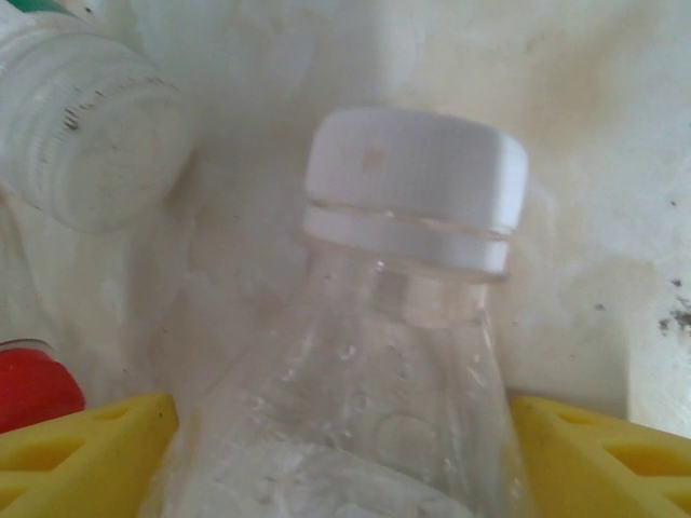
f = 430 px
To nest the white cap at [414, 186] onto the white-capped bottle at [97, 139], which horizontal direction must the white cap at [414, 186] move as the camera sees it: right or left?
A: left
B: right
A
Reading this photo right to left, which comes first, the white-capped bottle at [97, 139] or the white cap at [414, 186]?
A: the white-capped bottle
B: the white cap
B
